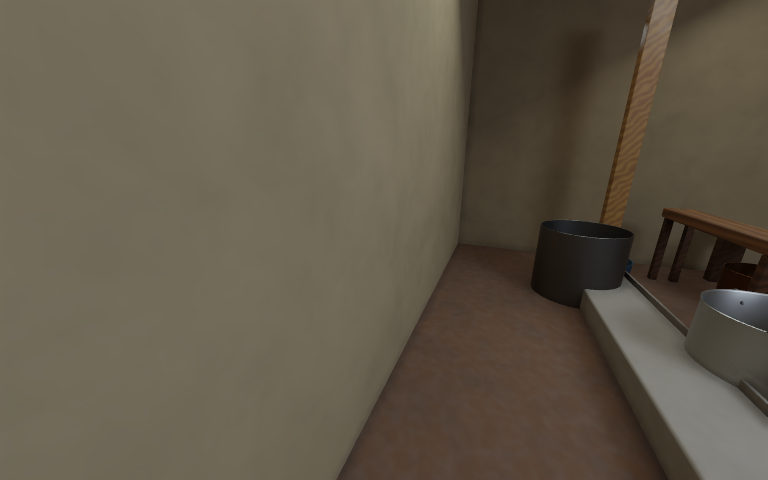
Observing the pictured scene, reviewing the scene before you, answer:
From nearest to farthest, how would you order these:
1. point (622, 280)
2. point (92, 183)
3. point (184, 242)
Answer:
point (92, 183)
point (184, 242)
point (622, 280)

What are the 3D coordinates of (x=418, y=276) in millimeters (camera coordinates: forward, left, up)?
(1304, -161, -170)

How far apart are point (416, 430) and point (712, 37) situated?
2.792 m

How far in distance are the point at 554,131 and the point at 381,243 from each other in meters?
2.050

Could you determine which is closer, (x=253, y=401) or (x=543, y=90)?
(x=253, y=401)

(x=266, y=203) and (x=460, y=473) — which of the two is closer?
(x=266, y=203)

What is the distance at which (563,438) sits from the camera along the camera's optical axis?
0.818 m

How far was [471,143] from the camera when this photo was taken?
2386 mm

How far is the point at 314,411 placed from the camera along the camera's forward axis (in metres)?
0.576

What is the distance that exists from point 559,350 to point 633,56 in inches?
80.86

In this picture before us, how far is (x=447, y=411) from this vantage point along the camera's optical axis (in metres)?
0.903

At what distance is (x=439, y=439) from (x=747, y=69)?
2.761m

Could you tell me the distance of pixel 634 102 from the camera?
5.249 feet

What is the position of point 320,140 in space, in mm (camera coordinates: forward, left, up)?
(492, 112, 175)

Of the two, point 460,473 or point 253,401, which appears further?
point 460,473

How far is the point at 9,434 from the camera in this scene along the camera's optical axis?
0.646 feet

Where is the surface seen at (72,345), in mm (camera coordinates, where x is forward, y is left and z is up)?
(222, 248, -84)

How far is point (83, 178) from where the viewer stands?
0.713ft

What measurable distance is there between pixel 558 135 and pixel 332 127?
2.244 metres

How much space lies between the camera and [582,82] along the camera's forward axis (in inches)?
79.04

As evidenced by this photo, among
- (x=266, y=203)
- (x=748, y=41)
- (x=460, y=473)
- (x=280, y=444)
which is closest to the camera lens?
(x=266, y=203)

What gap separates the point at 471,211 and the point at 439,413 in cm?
193.1

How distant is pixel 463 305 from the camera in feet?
5.074
